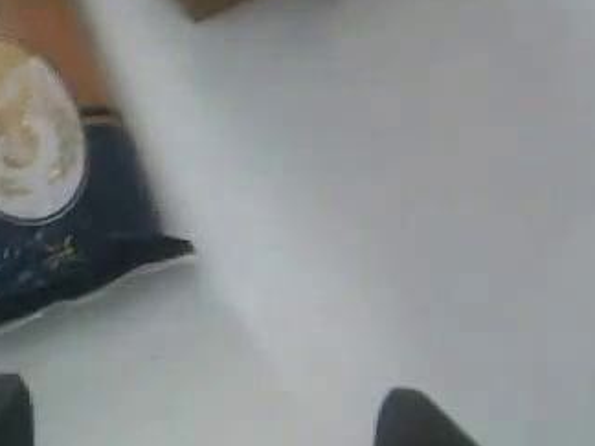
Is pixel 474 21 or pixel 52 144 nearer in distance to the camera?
pixel 52 144

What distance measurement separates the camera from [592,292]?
42.9cm

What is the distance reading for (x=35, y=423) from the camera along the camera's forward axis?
4.08 inches

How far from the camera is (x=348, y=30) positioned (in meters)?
0.423

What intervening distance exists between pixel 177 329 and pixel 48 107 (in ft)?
0.343

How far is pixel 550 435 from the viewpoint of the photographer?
407 millimetres

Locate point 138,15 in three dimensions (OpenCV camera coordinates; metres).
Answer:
(-0.070, -0.092, 0.397)

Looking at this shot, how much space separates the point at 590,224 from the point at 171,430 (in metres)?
0.217

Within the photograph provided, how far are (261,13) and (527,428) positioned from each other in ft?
0.717

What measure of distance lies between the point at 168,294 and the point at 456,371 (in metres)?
0.131

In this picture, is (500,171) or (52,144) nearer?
(52,144)

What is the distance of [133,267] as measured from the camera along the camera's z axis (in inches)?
14.09

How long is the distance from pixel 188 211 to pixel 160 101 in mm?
50

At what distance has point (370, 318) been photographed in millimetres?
397

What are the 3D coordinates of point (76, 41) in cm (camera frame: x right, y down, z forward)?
(-9.4, -7.7, 37.9)

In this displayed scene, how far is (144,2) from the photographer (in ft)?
1.310

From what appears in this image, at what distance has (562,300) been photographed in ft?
1.390

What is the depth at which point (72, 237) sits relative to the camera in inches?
13.76

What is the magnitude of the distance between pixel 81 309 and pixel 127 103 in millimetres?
92

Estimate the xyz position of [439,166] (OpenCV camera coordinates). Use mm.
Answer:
(65, -26, 421)

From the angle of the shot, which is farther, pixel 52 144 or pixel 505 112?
pixel 505 112
